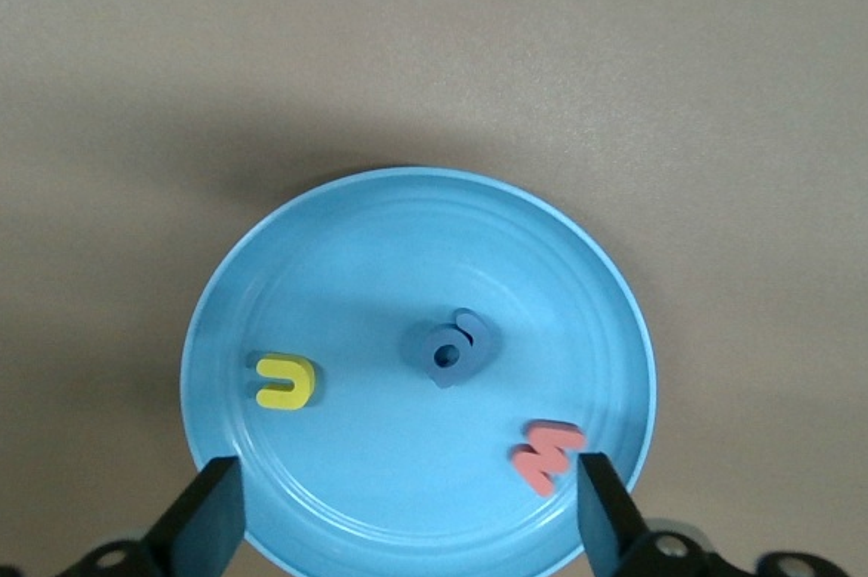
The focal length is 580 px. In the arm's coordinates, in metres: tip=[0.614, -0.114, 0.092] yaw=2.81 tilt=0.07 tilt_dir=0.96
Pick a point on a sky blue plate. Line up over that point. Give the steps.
Sky blue plate: pixel (388, 496)
Going straight down, the gripper lands at: (425, 357)
Gap right in the picture ≈ -0.018 m
Gap up in the picture ≈ -0.070 m
Picture right, in the arm's axes = (cos(yaw), sin(yaw)) = (cos(2.81), sin(2.81)) = (-0.946, 0.326)
Picture up, in the arm's axes = (-sin(yaw), cos(yaw)) = (-0.326, -0.946)
Move = gap right * picture right + gap up * picture up = -0.018 * (-0.946, 0.326) + (-0.070) * (-0.326, -0.946) = (0.040, 0.060) m
New position = tip + move = (0.614, -0.114) + (0.040, 0.060) = (0.654, -0.054) m
Length of the move = sqrt(0.040^2 + 0.060^2) = 0.072 m
Lined up before moving (within 0.02 m)? 0.072 >= 0.02, so no
